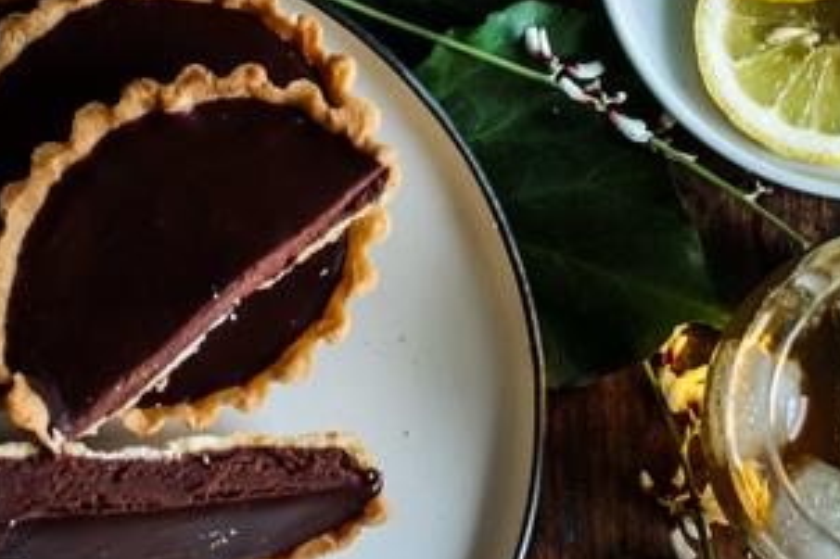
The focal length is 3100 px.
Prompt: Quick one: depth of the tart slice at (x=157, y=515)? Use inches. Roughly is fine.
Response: The tart slice at (x=157, y=515) sits about 27 in away.

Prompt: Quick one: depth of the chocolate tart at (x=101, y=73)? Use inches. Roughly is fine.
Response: The chocolate tart at (x=101, y=73) sits about 27 in away.

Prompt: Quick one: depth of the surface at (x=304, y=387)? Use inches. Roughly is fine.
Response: The surface at (x=304, y=387) sits about 28 in away.

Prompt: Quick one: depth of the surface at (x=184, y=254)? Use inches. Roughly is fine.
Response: The surface at (x=184, y=254) sits about 26 in away.

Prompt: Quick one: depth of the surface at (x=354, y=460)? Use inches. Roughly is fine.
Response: The surface at (x=354, y=460) sits about 27 in away.

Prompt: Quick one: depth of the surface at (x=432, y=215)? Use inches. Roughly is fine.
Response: The surface at (x=432, y=215) sits about 28 in away.

